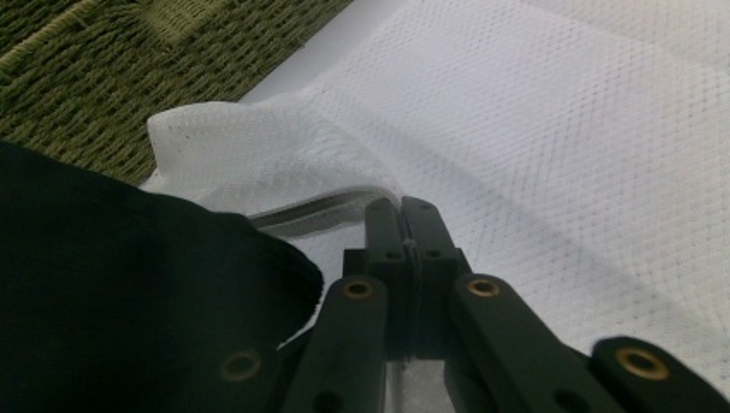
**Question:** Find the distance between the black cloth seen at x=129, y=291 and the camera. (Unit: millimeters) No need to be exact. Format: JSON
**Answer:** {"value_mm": 94}

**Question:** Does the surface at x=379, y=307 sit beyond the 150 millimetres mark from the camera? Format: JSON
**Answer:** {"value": false}

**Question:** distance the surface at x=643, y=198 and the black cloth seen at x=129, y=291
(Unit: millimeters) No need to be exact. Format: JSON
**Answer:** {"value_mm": 236}

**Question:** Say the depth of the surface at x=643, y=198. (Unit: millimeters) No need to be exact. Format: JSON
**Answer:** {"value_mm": 200}

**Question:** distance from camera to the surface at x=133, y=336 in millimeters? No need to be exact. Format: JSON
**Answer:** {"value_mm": 91}

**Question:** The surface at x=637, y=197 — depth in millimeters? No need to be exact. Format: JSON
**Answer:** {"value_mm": 201}

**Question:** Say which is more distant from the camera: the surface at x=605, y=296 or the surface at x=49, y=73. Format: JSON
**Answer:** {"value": "surface at x=49, y=73"}

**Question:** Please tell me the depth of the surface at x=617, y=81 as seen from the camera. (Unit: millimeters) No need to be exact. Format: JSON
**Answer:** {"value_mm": 236}

